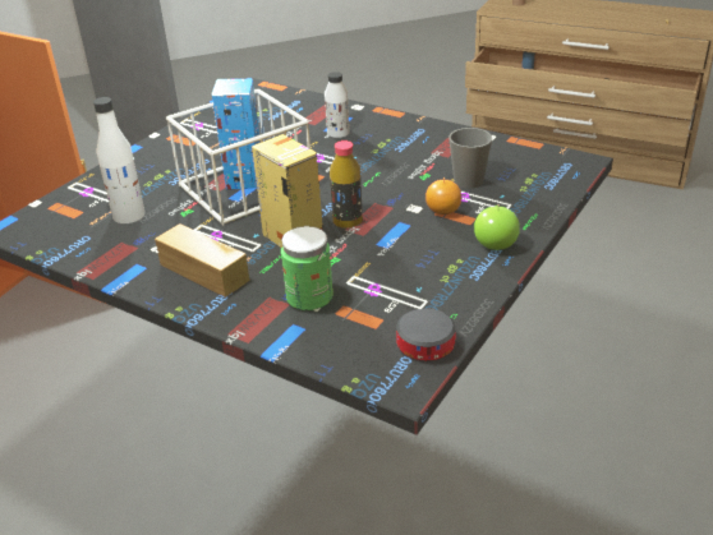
Depth-wise, the bottle at <345, 187> or the can at <426, 335>: which comes first?
can

Depth-wise, the block at <202, 259> or point <352, 484>: which comes first?
block at <202, 259>

Depth-wise, point <424, 533> or point <225, 155>: which comes first?
point <225, 155>

How far is it from the bottle at <345, 187> over to point <352, 484> (m)? Just the number.
0.91

Please report the distance between the lens and point <120, 192>. (Unit: m) Just the number.
1.47

Distance of point <473, 179> from camera < 2 m?
yes

